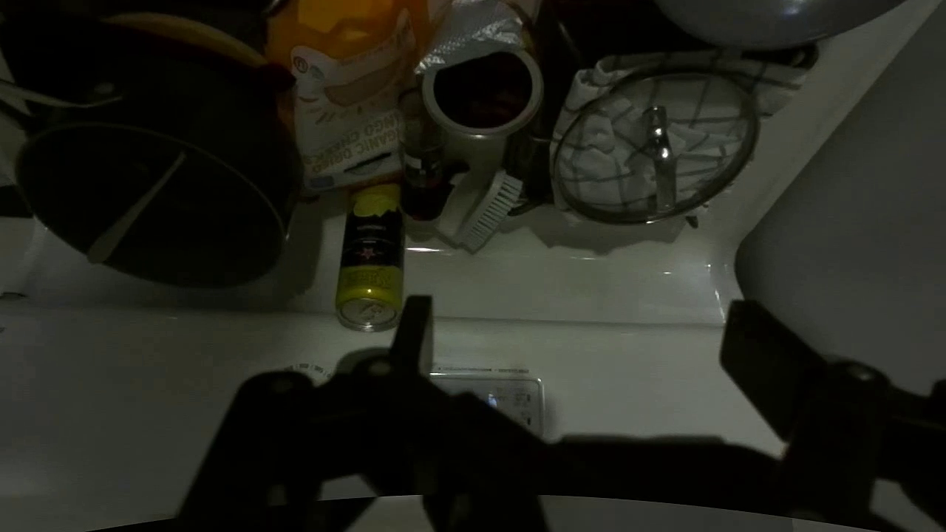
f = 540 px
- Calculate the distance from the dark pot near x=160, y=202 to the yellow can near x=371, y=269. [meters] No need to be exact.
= 0.17
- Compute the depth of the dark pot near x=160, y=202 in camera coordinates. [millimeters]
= 420
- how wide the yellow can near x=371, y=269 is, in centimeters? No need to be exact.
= 5
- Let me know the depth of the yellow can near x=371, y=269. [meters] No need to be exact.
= 0.46
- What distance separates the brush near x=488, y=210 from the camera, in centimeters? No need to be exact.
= 52
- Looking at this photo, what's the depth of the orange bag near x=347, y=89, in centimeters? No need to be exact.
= 39
